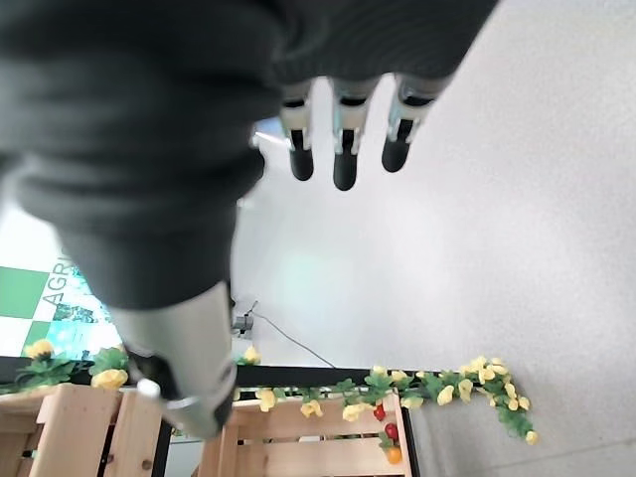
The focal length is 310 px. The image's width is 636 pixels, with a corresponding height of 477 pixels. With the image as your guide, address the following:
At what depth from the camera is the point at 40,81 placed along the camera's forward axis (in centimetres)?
4.8

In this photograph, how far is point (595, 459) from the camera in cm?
59.2

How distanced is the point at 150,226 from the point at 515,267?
0.96 meters

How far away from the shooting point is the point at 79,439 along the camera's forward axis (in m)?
0.45

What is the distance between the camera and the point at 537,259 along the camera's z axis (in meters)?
0.78

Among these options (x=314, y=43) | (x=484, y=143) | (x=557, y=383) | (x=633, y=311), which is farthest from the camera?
(x=484, y=143)

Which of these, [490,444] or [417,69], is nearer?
[417,69]

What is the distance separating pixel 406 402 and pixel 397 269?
701 millimetres

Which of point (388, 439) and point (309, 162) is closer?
point (309, 162)

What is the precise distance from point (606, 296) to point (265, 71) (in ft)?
2.81

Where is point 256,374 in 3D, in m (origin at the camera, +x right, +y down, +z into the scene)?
(-0.097, 0.254, 0.660)

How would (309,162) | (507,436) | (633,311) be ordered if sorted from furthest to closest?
(507,436) > (633,311) > (309,162)

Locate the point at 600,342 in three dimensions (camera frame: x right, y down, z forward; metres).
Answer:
(0.602, 0.180, 0.629)

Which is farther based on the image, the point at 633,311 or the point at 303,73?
the point at 633,311

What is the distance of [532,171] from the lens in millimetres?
826

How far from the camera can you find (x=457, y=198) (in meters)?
1.05

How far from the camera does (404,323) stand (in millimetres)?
1191

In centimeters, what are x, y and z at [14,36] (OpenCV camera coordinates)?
(-4.2, -3.2, 4.5)

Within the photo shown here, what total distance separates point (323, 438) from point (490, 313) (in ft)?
1.87

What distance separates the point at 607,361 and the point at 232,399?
81.8 cm

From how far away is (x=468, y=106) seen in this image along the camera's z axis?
107.7cm

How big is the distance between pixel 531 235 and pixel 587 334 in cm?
26.4

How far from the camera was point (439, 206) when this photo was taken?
3.698 feet
